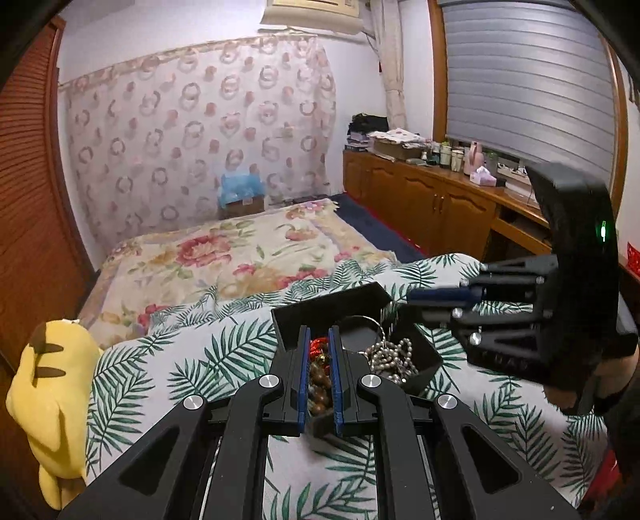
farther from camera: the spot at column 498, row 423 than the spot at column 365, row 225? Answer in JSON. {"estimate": false}
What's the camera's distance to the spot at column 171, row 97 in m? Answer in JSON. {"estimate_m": 1.234}
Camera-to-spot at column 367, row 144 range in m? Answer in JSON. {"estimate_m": 1.868}
